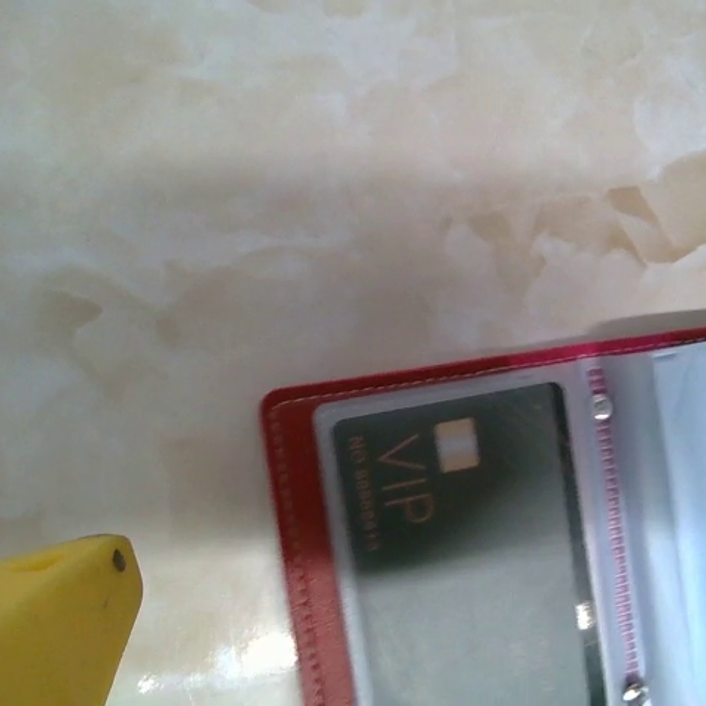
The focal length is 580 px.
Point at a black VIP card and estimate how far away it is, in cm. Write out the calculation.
Position in the image: (458, 486)
Edges: (356, 576), (582, 542)
Apparent size = √((582 - 356)² + (576 - 542)²) = 229 px
Actual size ≈ 5.5 cm
Depth = focal length · actual size / apparent size = 580 · 5.5 / 229 = 13.9 cm
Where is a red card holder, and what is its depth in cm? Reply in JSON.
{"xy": [289, 411], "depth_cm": 13.2}
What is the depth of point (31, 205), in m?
0.123
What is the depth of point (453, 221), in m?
0.138
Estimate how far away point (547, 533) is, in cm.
14.0
